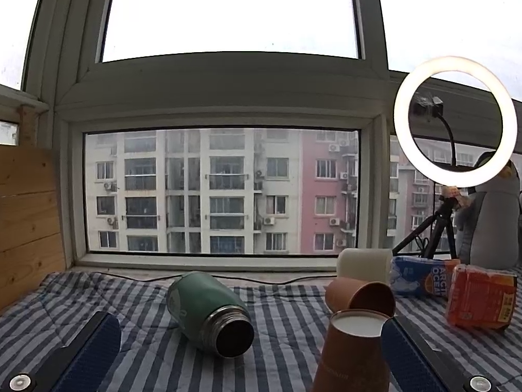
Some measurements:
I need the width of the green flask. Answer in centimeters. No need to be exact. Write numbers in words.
seven centimetres
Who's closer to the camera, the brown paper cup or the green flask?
the brown paper cup
